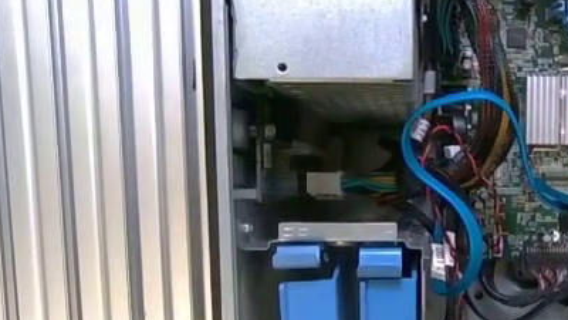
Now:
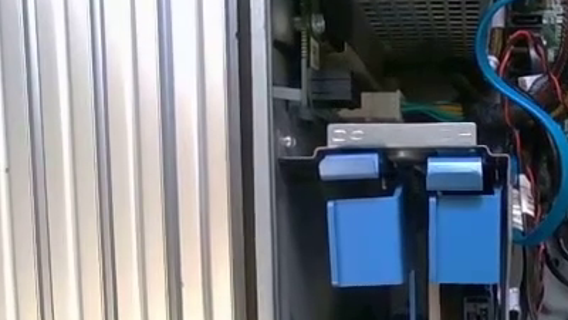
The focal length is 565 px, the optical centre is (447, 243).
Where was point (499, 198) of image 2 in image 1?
[415, 280]
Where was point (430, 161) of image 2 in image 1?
[361, 251]
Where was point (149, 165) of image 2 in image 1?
[113, 207]
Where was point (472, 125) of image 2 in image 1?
[394, 225]
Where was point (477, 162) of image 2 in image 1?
[398, 254]
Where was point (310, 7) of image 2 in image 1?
[263, 119]
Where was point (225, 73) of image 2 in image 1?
[183, 123]
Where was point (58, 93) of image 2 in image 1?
[23, 139]
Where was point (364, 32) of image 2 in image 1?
[309, 121]
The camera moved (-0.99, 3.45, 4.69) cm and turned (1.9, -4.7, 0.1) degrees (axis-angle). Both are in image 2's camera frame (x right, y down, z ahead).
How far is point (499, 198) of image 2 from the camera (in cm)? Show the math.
In image 1: (415, 280)
Lens distortion: small
Without the rotation = (415, 280) rotated by (-1.9, 4.7, -0.1) degrees = (461, 299)
Shift in y = 299 - 198 = 101 px
Pixels from centre = 299 - 243 = 56 px
Depth = (focal length * move down - pixels from centre * move ahead) / shift = (565 * 3.45 - 56 * 4.69) / 101 = (1949.25 - 262.64) / 101 = 1686.61 / 101 = 16.7 cm
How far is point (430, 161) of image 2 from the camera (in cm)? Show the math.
In image 1: (361, 251)
Lens distortion: small
Without the rotation = (361, 251) rotated by (-1.9, 4.7, -0.1) degrees = (408, 270)
Shift in y = 270 - 161 = 109 px
Pixels from centre = 270 - 243 = 27 px
Depth = (focal length * move down - pixels from centre * move ahead) / shift = (565 * 3.45 - 27 * 4.69) / 109 = (1949.25 - 126.63) / 109 = 1822.62 / 109 = 16.7 cm
